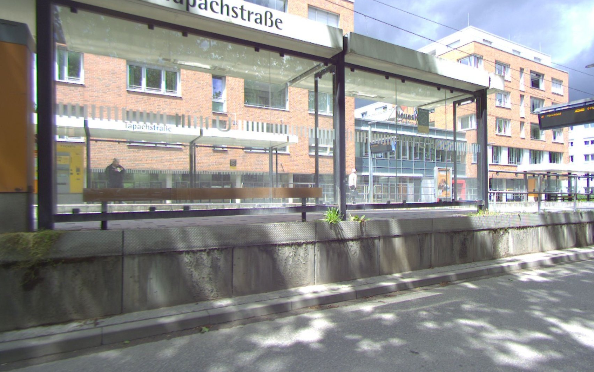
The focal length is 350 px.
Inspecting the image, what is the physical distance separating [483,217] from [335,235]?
142 inches

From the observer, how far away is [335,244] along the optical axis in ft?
16.4

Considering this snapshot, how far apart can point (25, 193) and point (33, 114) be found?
76 centimetres

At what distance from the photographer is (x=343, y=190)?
17.1 feet

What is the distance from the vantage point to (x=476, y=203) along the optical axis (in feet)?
22.4

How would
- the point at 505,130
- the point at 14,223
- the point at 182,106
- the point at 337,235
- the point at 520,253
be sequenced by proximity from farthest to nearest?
1. the point at 505,130
2. the point at 182,106
3. the point at 520,253
4. the point at 337,235
5. the point at 14,223

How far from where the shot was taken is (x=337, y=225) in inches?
199

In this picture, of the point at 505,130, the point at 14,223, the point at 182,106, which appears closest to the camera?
the point at 14,223

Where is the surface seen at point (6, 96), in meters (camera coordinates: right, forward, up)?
(-2.70, 3.28, 0.80)

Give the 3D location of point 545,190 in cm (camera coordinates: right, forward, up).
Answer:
(600, 822, -10)

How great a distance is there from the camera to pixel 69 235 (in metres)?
3.44

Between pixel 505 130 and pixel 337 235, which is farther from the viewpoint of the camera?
pixel 505 130

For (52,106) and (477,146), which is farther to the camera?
(477,146)

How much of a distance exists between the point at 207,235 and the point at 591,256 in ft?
28.2

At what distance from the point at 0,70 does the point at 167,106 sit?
1704 cm

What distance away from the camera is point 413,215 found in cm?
628

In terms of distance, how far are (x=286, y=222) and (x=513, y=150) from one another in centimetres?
3988

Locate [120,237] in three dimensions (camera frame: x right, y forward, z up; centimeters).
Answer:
(-186, 367, -52)

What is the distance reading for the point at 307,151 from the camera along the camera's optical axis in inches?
938

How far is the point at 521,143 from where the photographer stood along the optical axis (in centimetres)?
3702

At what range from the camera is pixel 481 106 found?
272 inches

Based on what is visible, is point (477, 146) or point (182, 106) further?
point (182, 106)

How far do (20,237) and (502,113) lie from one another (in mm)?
40617
